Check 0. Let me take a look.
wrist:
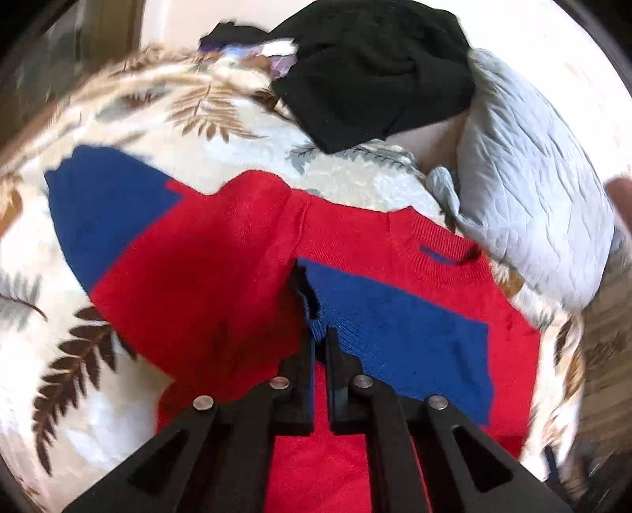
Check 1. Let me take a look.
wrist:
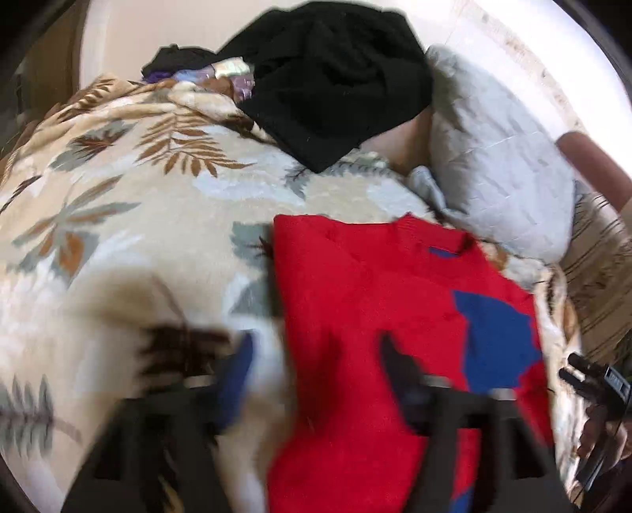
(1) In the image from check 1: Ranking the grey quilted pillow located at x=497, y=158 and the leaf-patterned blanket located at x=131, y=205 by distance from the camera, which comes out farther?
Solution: The grey quilted pillow is further away.
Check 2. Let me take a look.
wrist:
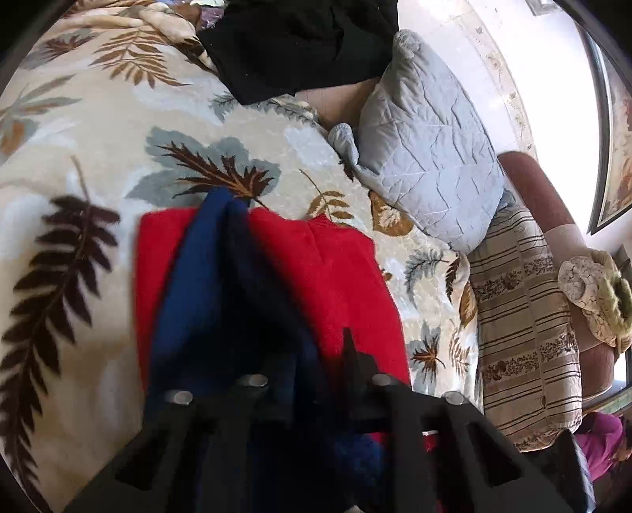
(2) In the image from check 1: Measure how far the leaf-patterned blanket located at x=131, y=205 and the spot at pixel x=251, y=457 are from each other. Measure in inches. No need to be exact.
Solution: It's about 9 inches.
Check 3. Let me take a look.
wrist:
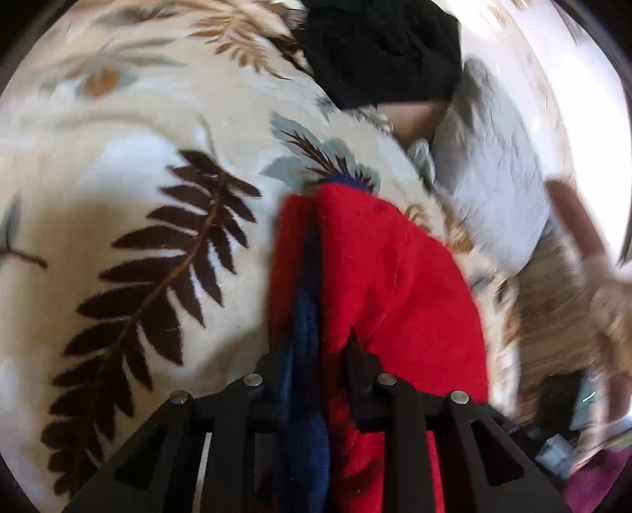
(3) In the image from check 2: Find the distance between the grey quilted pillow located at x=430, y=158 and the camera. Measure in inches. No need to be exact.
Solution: 15 inches or so.
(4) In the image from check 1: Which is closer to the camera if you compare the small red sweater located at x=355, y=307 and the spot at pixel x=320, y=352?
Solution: The spot at pixel x=320, y=352 is in front.
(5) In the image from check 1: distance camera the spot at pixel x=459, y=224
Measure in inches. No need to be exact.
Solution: Depth: 13 inches.
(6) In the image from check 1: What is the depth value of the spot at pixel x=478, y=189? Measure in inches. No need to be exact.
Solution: 11 inches from the camera.
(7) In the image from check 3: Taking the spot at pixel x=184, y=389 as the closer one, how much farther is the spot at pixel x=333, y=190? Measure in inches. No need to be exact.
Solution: Close to 2 inches.
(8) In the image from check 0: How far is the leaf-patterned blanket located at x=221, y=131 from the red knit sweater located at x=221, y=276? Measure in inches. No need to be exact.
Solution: Estimated: 9 inches.
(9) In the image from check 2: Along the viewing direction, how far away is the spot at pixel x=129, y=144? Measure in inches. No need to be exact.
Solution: It's 5 inches away.
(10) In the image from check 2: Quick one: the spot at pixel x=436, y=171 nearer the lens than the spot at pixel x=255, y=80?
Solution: no
